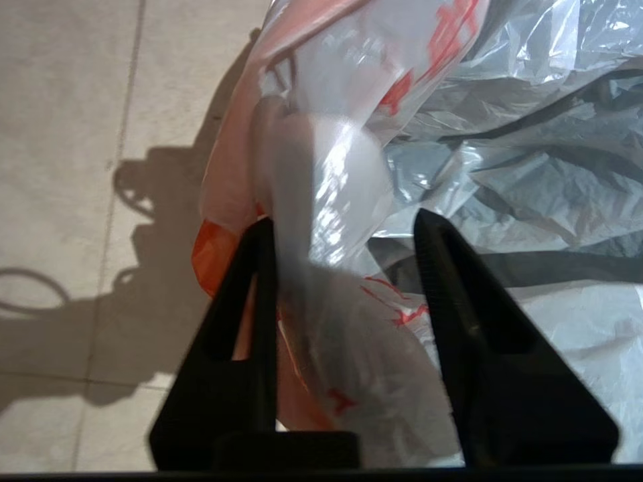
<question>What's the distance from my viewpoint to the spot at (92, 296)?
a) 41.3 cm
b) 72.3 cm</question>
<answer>a) 41.3 cm</answer>
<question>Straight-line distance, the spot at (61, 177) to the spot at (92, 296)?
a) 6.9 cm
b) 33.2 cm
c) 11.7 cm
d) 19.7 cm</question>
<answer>c) 11.7 cm</answer>
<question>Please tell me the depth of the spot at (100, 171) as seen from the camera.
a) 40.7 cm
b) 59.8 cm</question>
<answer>a) 40.7 cm</answer>
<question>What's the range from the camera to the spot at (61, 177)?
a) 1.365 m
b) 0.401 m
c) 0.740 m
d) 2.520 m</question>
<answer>b) 0.401 m</answer>
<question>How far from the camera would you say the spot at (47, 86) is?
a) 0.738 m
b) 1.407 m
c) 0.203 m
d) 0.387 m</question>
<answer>d) 0.387 m</answer>
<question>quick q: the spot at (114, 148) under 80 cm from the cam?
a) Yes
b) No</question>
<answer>a) Yes</answer>
